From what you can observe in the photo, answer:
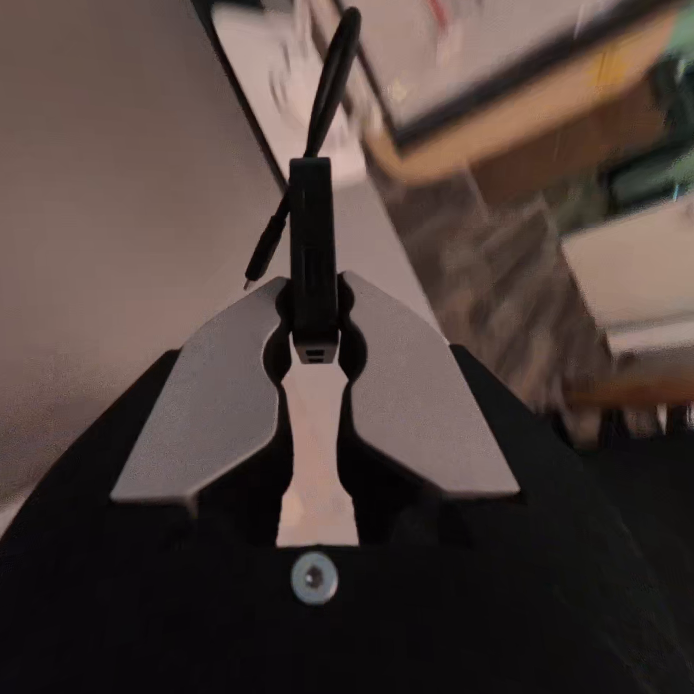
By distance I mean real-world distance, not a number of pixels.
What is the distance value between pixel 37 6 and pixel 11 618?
0.436 meters

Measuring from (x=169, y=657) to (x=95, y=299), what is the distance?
0.975 ft

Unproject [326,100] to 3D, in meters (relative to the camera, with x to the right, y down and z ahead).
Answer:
(-0.008, -0.086, 0.126)

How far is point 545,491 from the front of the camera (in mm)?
70

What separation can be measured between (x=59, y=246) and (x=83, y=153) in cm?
8.3

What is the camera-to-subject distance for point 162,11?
1.149ft

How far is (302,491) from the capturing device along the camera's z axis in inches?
15.25

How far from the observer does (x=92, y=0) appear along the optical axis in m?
0.303

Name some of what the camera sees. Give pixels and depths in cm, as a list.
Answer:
- black flat switch [310,240]: 10.8 cm

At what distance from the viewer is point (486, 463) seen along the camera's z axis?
73mm

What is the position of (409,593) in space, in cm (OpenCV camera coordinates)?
(0.7, 3.0, 5.3)

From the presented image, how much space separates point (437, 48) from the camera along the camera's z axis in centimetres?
31.0

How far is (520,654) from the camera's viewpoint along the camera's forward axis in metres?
0.050

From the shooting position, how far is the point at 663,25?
274 mm
